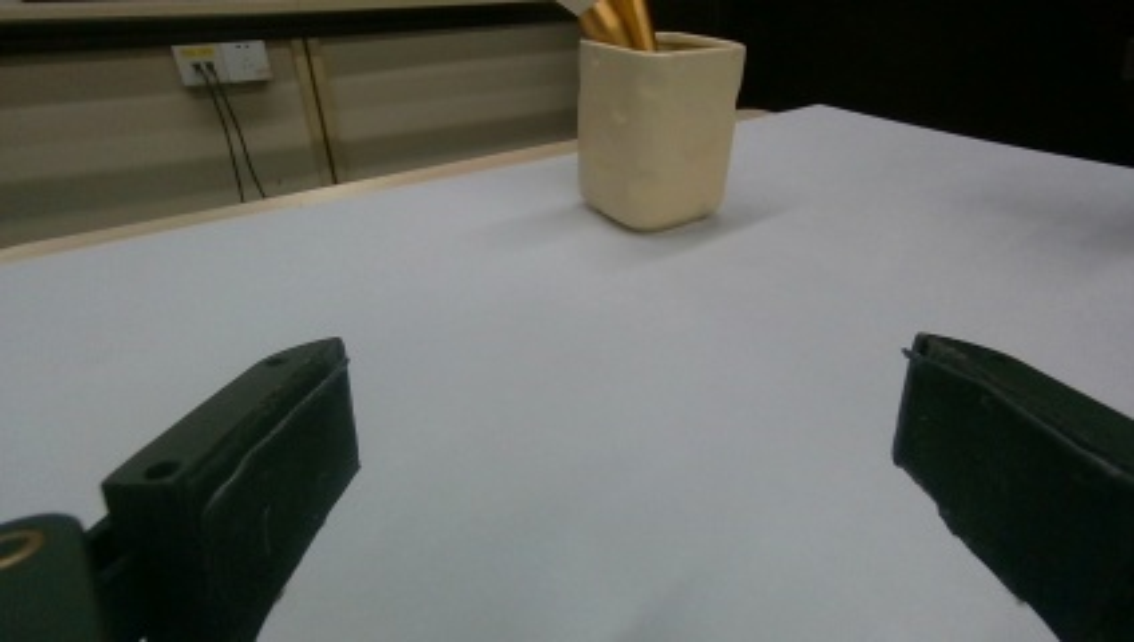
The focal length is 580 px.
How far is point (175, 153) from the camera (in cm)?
121.8
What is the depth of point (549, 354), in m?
0.269
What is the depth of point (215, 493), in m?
0.062
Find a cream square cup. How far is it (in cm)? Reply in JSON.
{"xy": [656, 94], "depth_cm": 32.5}
